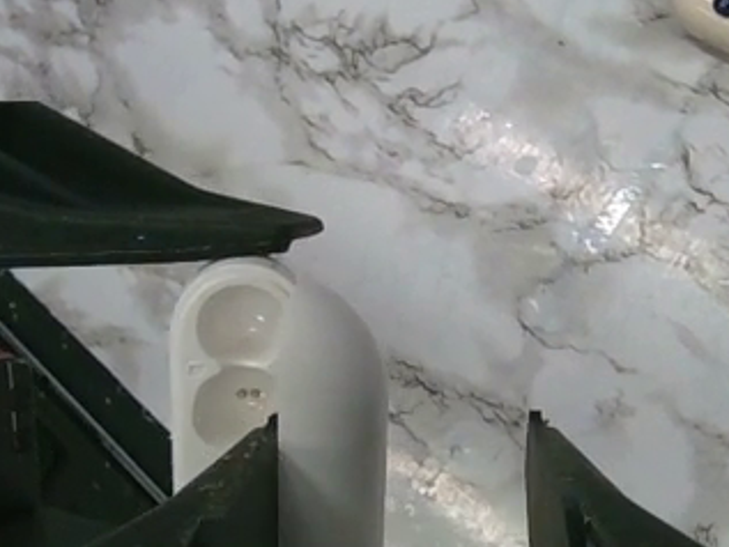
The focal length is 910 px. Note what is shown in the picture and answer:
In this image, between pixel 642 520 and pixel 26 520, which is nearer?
pixel 642 520

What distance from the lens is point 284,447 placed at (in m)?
0.151

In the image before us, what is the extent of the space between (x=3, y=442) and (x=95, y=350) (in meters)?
0.283

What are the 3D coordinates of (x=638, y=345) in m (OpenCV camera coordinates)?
(0.111, 0.029, 0.359)

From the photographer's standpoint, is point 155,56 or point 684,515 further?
point 155,56

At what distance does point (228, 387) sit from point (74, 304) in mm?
365

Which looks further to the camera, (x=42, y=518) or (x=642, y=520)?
(x=42, y=518)

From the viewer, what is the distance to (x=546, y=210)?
0.387m

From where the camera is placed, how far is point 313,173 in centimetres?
44.2

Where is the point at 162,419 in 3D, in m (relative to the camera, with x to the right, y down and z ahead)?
(-0.100, 0.073, 0.456)

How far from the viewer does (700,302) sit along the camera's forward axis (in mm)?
351

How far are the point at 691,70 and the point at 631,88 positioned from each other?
0.083ft

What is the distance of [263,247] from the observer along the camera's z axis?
0.156m

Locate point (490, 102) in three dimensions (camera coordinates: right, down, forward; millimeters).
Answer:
(57, -77, 408)

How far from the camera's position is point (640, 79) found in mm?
379

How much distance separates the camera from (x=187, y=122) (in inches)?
18.98

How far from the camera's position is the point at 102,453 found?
0.470 meters

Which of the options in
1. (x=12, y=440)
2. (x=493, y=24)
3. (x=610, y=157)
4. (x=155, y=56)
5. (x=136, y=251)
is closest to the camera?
(x=136, y=251)

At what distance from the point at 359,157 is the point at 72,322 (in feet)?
0.600

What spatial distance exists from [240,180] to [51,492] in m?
0.191

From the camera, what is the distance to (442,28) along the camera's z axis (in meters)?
0.425

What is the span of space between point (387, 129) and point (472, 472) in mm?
163

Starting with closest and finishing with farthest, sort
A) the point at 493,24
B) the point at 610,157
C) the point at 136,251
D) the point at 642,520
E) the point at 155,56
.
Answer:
the point at 642,520 < the point at 136,251 < the point at 610,157 < the point at 493,24 < the point at 155,56
